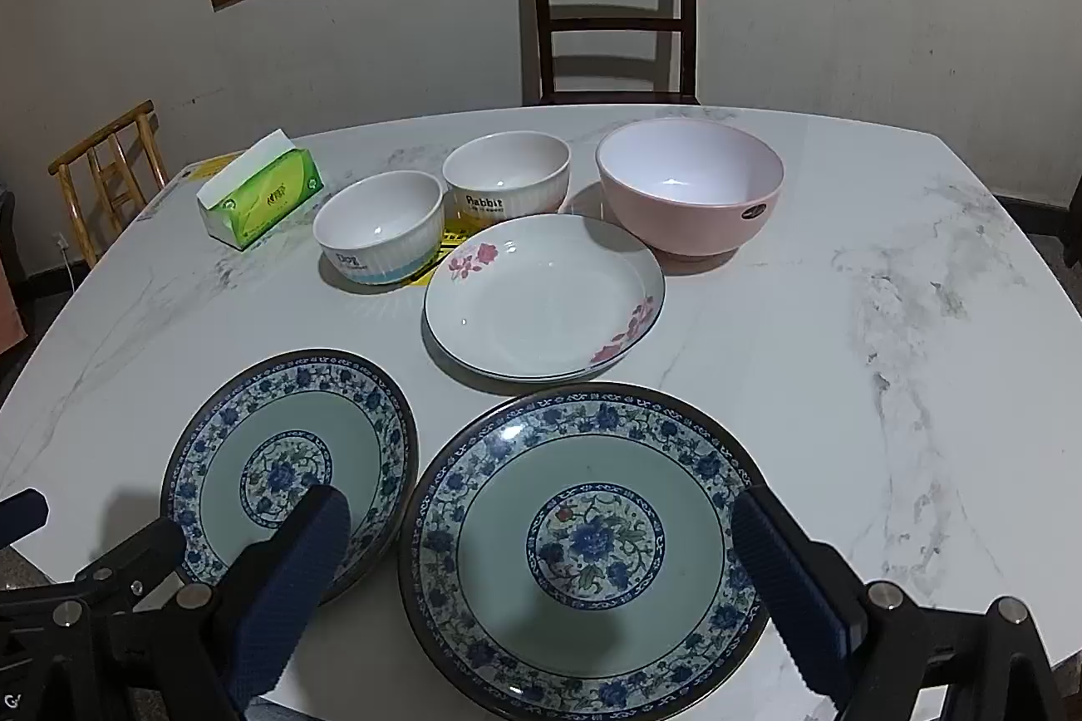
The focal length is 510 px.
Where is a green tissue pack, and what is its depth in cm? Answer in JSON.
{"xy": [261, 194], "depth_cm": 49.2}
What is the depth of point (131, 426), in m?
0.345
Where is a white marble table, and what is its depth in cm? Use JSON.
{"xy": [921, 349], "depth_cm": 31.7}
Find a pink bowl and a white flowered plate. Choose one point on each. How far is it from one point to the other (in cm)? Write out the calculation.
Pink bowl: at (689, 186), depth ≈ 43.3 cm
White flowered plate: at (543, 298), depth ≈ 38.5 cm
Gap across the image ≈ 17.1 cm
Depth gap = 43.3 - 38.5 = 4.8 cm
Straight-line distance = √(gap across the image² + depth gap²) = √(17.1² + 4.8²) = 17.8 cm
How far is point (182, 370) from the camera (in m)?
0.384
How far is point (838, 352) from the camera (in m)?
0.327
